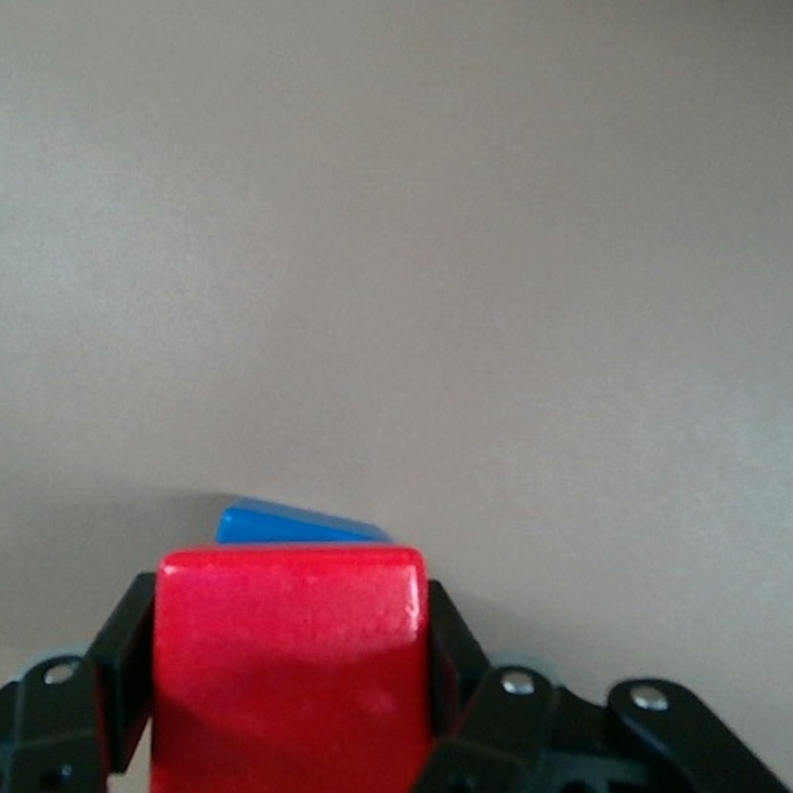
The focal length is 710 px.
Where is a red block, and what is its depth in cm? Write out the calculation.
Pixel: (288, 648)
Edge pixels: (154, 669), (427, 669)
Span in pixels = 427 - 154 = 273 px
Actual span ≈ 5.0 cm
Distance from the camera = focal length * actual span / span in pixels = 710 * 5.0 / 273 = 13.0 cm
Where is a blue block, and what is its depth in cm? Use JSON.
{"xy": [252, 520], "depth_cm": 19.5}
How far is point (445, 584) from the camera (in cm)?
24.0
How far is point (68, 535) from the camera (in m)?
0.233
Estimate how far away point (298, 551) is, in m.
0.133
